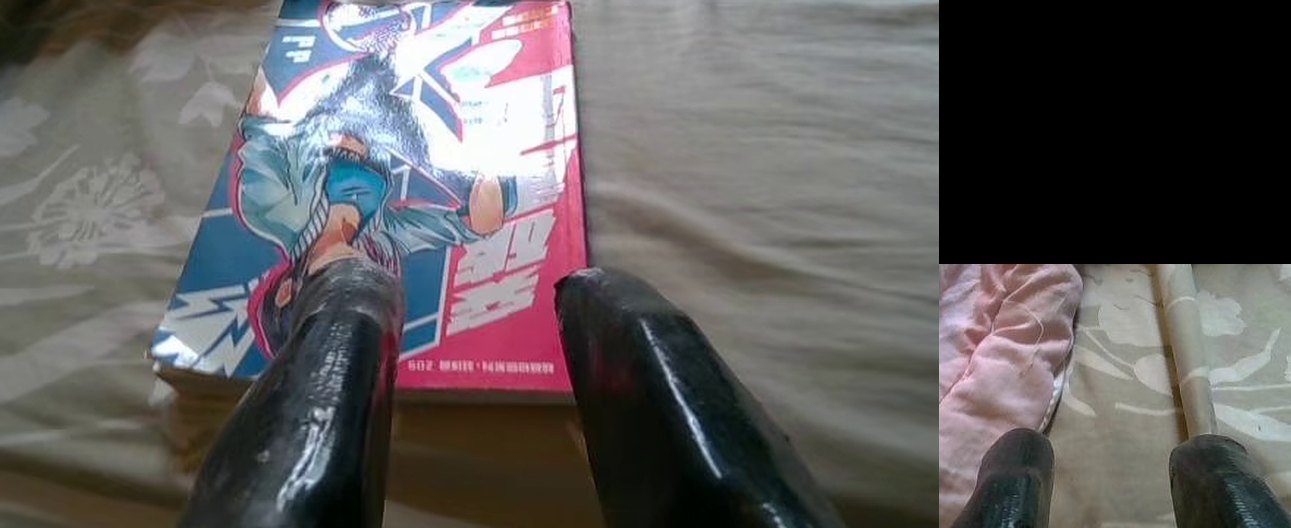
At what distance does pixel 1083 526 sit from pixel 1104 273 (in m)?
0.167

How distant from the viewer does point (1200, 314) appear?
30.1cm

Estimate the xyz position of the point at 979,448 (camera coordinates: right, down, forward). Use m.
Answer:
(-0.066, 0.025, 0.207)

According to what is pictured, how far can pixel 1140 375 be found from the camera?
0.844 feet

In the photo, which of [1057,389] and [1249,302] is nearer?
[1057,389]

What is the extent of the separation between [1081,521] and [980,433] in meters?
0.066

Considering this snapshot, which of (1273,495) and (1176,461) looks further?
(1176,461)

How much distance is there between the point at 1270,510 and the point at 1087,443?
170mm

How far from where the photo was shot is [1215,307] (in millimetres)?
307

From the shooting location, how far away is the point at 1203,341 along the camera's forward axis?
0.887 feet

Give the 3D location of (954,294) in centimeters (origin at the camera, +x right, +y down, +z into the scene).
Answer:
(-8.9, -5.7, 24.3)

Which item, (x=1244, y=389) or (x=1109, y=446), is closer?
(x=1109, y=446)

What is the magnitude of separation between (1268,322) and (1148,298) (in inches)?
3.27

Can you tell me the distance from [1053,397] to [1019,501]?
0.579 feet

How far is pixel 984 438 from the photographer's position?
0.210 m

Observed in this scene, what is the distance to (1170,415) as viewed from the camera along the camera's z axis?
24.6 centimetres

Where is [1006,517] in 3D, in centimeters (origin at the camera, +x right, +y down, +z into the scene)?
(-1.6, 1.8, 6.2)

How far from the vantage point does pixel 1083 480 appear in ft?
0.733

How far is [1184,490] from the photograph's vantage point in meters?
0.093

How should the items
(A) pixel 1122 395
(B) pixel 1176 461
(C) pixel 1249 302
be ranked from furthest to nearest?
1. (C) pixel 1249 302
2. (A) pixel 1122 395
3. (B) pixel 1176 461

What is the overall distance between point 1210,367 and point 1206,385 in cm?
2.9

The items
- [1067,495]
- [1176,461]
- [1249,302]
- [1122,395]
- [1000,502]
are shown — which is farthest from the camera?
[1249,302]

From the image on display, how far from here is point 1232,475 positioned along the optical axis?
7.7 centimetres
